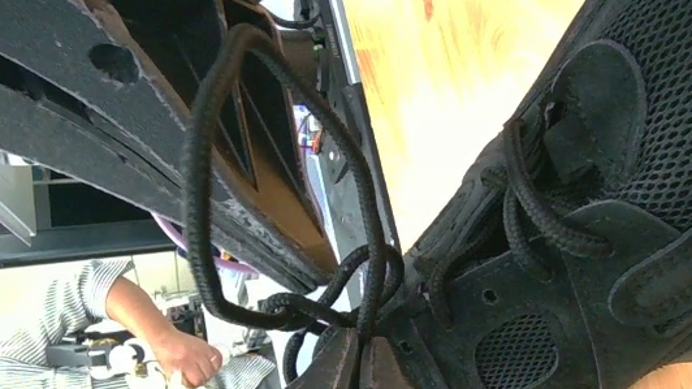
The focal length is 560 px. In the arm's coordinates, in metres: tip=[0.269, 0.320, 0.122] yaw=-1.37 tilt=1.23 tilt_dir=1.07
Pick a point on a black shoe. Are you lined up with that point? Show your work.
Black shoe: at (687, 219)
Going straight down, the gripper lands at: (658, 295)
Gap right in the picture ≈ 0.062 m
Gap up in the picture ≈ 0.037 m
Picture right, in the arm's axes = (cos(yaw), sin(yaw)) = (cos(-1.37), sin(-1.37)) = (0.199, -0.980)
Picture up, in the arm's axes = (-sin(yaw), cos(yaw)) = (0.980, 0.199)
Move = gap right × picture right + gap up × picture up = 0.062 × (0.199, -0.980) + 0.037 × (0.980, 0.199) = (0.049, -0.053) m
Target = tip + move = (0.269, 0.320) + (0.049, -0.053) = (0.318, 0.267) m
Length of the move = √(0.049² + (-0.053)²) = 0.072 m
Lined up (within 0.02 m)? 0.072 ≥ 0.02, so no
